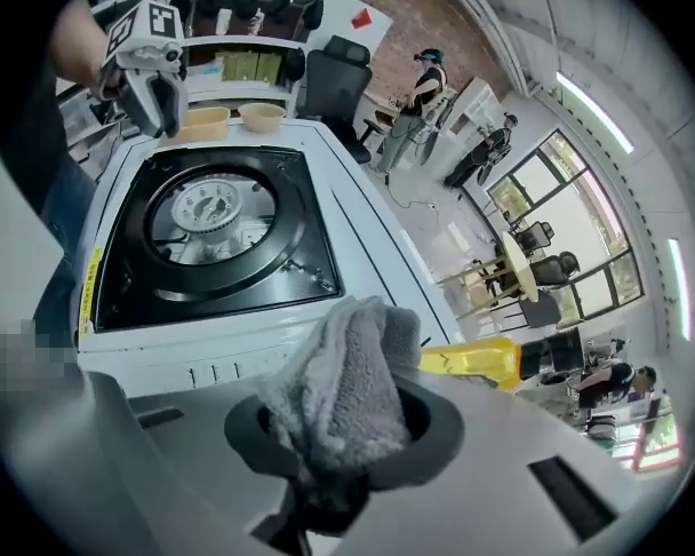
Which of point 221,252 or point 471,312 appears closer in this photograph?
point 221,252

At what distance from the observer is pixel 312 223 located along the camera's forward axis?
6.62 inches

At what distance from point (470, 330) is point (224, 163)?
7.274 feet

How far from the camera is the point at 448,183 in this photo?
3.014m

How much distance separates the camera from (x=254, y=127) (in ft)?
1.020

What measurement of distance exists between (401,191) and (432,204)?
1.992ft

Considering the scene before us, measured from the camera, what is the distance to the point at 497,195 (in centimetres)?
303.0

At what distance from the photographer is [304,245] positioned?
15.5cm

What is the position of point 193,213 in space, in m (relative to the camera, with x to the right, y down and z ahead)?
(-0.146, -0.061, 0.127)

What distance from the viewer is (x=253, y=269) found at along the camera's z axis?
0.413 feet

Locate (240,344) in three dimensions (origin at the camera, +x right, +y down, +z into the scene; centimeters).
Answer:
(-7.2, 4.5, 10.2)

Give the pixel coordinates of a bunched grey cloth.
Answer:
(349, 380)

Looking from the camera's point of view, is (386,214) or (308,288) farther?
(386,214)

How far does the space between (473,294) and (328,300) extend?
1.747 metres

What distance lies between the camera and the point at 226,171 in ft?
0.534

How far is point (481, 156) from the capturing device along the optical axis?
249.6cm

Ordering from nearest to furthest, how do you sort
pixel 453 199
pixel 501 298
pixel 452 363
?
1. pixel 452 363
2. pixel 501 298
3. pixel 453 199

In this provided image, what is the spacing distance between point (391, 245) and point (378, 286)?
0.323 feet
